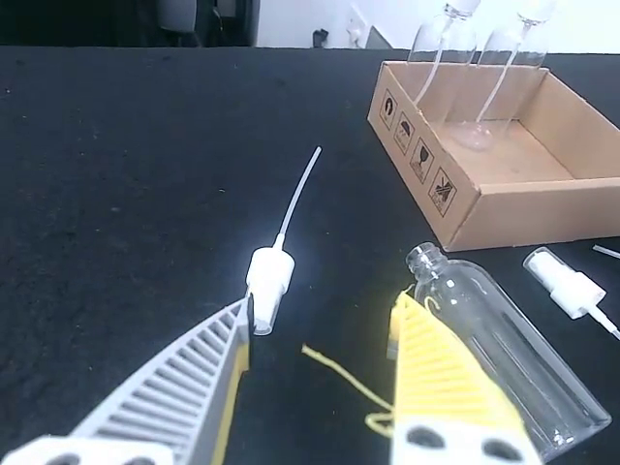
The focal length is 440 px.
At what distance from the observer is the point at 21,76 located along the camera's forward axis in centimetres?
33.7

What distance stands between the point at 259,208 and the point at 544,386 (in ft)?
0.59

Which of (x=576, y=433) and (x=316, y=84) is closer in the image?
(x=576, y=433)

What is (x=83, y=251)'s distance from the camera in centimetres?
23.9

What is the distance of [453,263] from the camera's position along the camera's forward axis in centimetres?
25.0

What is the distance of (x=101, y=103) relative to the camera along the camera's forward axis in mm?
324

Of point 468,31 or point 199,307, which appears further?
point 468,31

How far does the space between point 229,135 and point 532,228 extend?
0.711ft

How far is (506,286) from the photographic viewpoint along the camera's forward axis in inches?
10.88

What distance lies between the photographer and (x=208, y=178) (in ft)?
0.95

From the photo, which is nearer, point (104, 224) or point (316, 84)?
point (104, 224)

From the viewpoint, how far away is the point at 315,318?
23.4 cm

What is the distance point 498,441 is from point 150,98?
0.33 metres

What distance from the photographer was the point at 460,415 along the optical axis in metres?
0.08

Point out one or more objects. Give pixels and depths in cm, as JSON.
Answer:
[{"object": "box", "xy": [528, 207], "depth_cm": 27.4}]

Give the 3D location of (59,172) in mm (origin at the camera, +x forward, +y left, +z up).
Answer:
(273, 147, 33)

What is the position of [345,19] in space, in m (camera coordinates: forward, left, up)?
(1.533, -0.162, 0.713)

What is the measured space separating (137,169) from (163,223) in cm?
5.0
